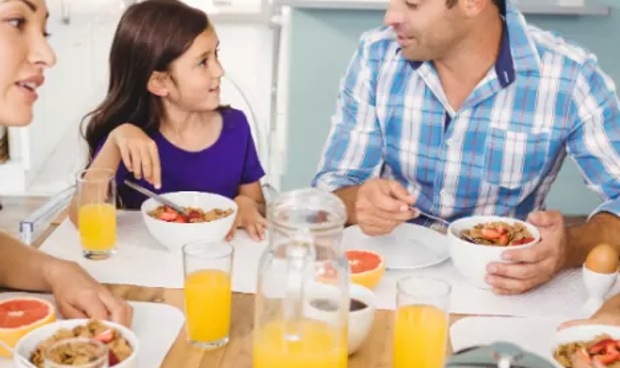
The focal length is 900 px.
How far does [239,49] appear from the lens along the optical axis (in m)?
6.76

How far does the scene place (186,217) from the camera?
68.0 inches

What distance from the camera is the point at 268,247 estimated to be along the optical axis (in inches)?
43.4

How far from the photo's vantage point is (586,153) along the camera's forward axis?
78.1 inches

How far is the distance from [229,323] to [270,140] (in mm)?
2541

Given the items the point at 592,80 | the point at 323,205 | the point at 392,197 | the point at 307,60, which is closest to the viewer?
the point at 323,205

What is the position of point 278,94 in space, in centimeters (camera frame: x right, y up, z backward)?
(-16, 44, -450)

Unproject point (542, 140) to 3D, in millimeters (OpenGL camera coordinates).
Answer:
(515, 97, -2017)

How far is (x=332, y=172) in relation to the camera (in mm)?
2161

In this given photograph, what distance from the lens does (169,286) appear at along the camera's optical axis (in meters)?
1.52

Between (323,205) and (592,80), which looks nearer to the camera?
(323,205)

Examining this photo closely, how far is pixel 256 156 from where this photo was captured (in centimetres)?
234

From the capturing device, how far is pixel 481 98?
201 centimetres

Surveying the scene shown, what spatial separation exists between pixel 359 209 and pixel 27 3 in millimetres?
732

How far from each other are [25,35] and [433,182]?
3.63 feet

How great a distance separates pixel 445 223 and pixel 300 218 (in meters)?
1.04

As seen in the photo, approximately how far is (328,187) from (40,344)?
3.45 ft

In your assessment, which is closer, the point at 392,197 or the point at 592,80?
the point at 392,197

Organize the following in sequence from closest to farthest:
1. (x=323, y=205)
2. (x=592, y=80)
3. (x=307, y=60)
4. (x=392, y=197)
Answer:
(x=323, y=205) < (x=392, y=197) < (x=592, y=80) < (x=307, y=60)

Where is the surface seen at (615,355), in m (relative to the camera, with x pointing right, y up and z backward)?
(0.41, -0.23, -1.23)

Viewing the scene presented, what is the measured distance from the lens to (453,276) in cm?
160

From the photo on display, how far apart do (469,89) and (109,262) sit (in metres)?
0.94

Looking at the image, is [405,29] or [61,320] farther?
[405,29]
